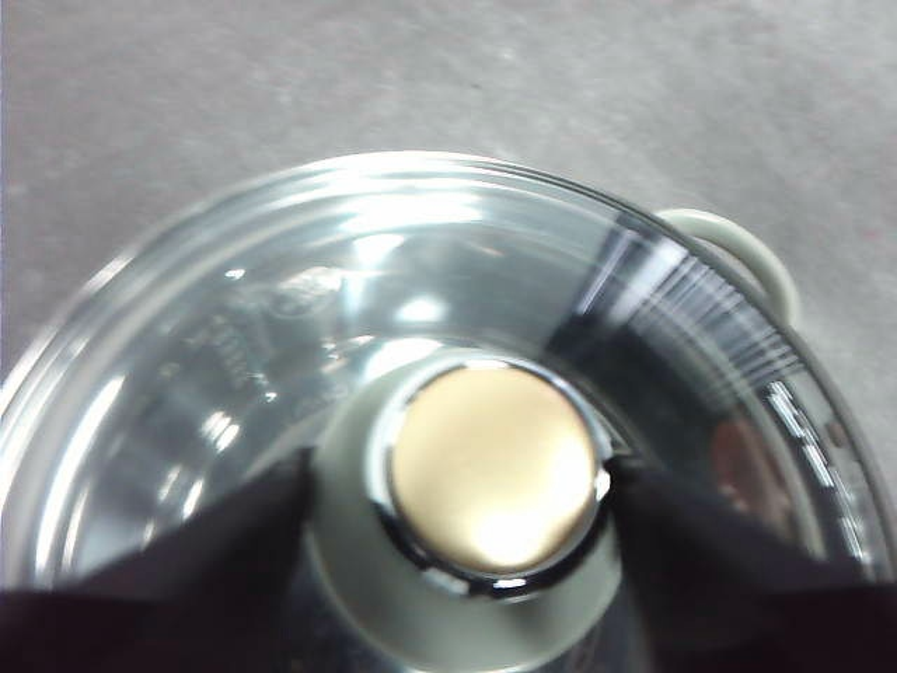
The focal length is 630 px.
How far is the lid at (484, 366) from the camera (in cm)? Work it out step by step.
Real span ≈ 24.4 cm
Edges: (15, 372), (811, 363)
Span in the image = √((811 − 15)² + (372 − 363)²) = 796 px
Distance = focal length × real span ÷ span in the image = 630 × 24.4 ÷ 796 = 19.3 cm
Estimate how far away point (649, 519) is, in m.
0.11
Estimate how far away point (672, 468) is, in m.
0.24
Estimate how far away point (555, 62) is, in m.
0.46
